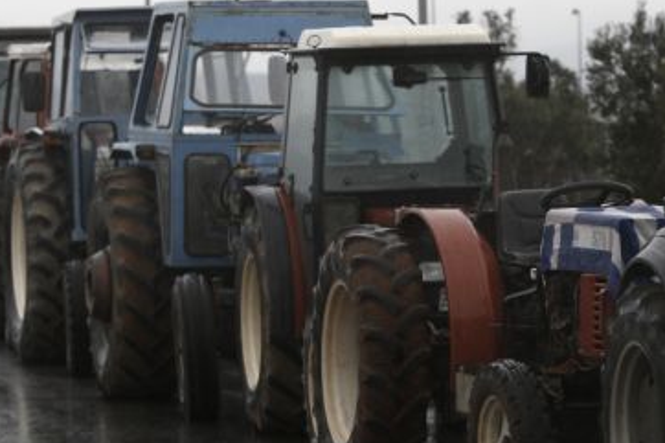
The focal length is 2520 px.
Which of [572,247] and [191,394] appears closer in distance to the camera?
[572,247]

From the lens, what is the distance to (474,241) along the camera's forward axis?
11437 mm

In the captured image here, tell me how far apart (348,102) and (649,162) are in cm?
2903

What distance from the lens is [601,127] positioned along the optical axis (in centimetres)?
5541

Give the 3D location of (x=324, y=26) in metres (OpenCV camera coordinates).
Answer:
(-0.05, -1.24, 16.13)

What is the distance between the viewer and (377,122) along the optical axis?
1374cm

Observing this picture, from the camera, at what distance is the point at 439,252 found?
11.4m

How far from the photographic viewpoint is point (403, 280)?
11.4m

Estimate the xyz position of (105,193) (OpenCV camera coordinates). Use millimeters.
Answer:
(-1481, -180, 16546)

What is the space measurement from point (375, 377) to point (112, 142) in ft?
26.2

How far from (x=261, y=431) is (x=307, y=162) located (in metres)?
1.56

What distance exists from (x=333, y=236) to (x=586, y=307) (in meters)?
2.96

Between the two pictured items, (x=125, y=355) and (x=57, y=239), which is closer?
(x=125, y=355)

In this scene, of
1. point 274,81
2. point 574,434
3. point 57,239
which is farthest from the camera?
point 57,239

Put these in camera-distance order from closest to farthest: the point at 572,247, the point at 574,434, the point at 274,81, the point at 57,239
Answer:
the point at 572,247 → the point at 574,434 → the point at 274,81 → the point at 57,239

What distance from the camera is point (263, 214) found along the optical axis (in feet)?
45.2

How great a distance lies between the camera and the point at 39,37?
24779 mm

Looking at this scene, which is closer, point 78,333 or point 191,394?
point 191,394

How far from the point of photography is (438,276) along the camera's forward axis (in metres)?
11.8

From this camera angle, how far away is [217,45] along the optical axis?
51.8ft

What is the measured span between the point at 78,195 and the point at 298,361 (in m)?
5.86

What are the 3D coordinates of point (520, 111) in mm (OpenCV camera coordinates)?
(4473, -2620, 59867)

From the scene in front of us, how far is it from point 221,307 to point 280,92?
4.65 feet
